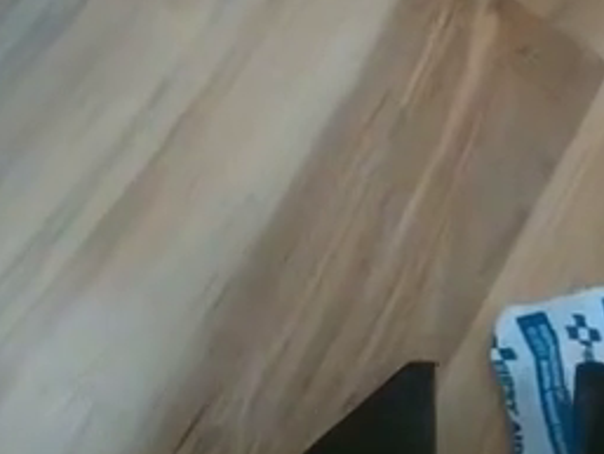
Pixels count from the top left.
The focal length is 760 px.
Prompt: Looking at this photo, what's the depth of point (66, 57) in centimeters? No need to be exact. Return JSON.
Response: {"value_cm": 12}

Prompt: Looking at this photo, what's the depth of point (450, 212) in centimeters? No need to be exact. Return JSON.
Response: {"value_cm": 12}

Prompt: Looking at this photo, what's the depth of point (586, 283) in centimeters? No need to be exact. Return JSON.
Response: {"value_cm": 12}

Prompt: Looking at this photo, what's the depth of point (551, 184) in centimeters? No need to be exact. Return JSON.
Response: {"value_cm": 12}

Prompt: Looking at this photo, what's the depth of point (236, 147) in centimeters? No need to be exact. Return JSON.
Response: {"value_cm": 12}

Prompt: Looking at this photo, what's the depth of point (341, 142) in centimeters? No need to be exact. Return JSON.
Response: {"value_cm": 12}

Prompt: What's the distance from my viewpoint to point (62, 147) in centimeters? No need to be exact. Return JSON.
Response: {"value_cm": 12}

